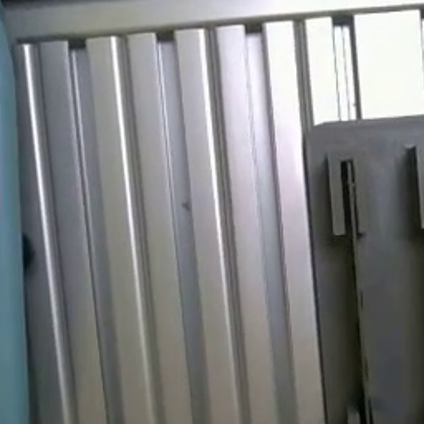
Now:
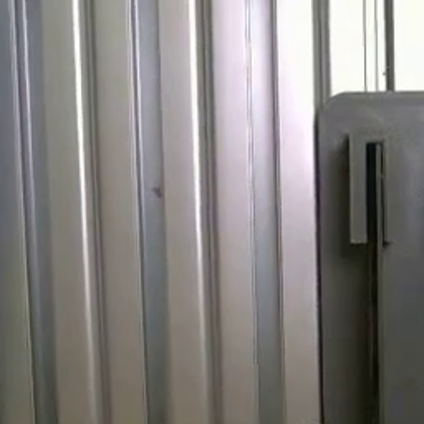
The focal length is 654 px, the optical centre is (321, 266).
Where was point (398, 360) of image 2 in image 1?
[376, 322]
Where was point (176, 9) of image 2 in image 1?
[192, 66]
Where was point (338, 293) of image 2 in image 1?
[328, 274]
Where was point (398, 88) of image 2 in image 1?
[364, 117]
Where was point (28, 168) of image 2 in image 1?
[87, 193]
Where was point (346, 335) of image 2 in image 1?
[336, 306]
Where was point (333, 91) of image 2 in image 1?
[315, 122]
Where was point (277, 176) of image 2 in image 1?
[276, 188]
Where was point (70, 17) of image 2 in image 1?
[112, 77]
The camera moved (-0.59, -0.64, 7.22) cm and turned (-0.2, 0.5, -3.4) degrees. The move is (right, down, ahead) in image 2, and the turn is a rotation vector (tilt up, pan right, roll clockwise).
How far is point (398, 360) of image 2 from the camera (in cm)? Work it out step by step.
In image 1: (376, 322)
Lens distortion: small
With the camera's turn undone = (376, 322) rotated by (0.2, -0.5, 3.4) degrees = (367, 323)
Shift in y = 323 - 360 = -37 px
Pixels from centre = 323 - 266 = 57 px
Depth = (focal length × move down - pixels from centre × move ahead) / shift = (654 × (-0.64) - 57 × 7.22) / (-37) = (-418.56 - 411.54) / (-37) = -830.1 / (-37) = 22.4 cm
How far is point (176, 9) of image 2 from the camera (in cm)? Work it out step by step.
In image 1: (192, 66)
Lens distortion: small
With the camera's turn undone = (192, 66) rotated by (0.2, -0.5, 3.4) degrees = (198, 56)
Shift in y = 56 - 9 = 47 px
Pixels from centre = 56 - 266 = -210 px
Depth = (focal length × move down - pixels from centre × move ahead) / shift = (654 × (-0.64) - (-210) × 7.22) / 47 = (-418.56 - (-1516.2)) / 47 = 1097.64 / 47 = 23.4 cm
